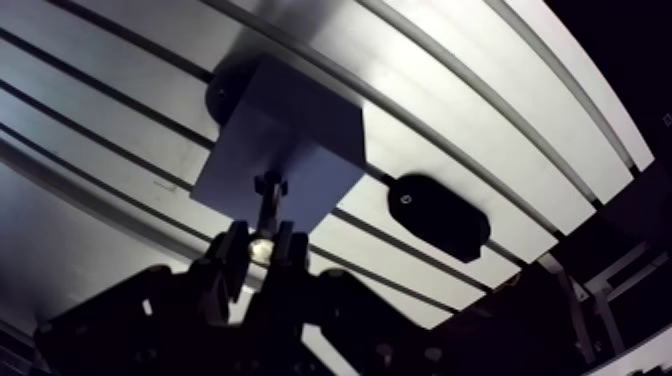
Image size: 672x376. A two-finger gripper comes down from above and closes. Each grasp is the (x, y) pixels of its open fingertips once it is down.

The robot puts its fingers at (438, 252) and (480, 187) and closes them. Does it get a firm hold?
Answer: Yes

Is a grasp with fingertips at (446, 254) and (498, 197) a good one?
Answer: Yes

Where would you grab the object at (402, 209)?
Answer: [[435, 252], [494, 194]]

